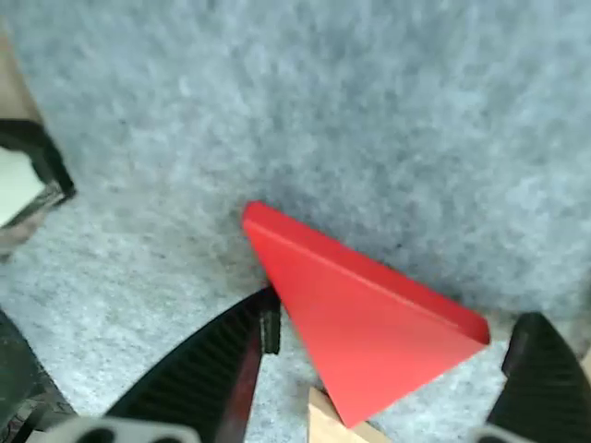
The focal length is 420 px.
[request] What's the range from the camera to the surface at (299,276)?
[reply] Roughly 9.8 centimetres.
[request] Estimate the distance from the camera to the surface at (230,421).
[reply] Roughly 8.5 centimetres.
[request] How far does the surface at (218,209) lie from the point of view of this shot?
[reply] Roughly 9.9 centimetres.
[request] What's farther from the viewpoint: the surface at (284,133) or the surface at (279,295)?
[reply] The surface at (279,295).
[request] Depth estimate for the surface at (501,146), please.
[reply] Roughly 7.8 centimetres.
[request] Now find how far the surface at (279,295) is from the surface at (299,276).
[reply] Roughly 1.1 centimetres.
[request] the depth at the surface at (156,185)?
[reply] Roughly 9.7 centimetres.
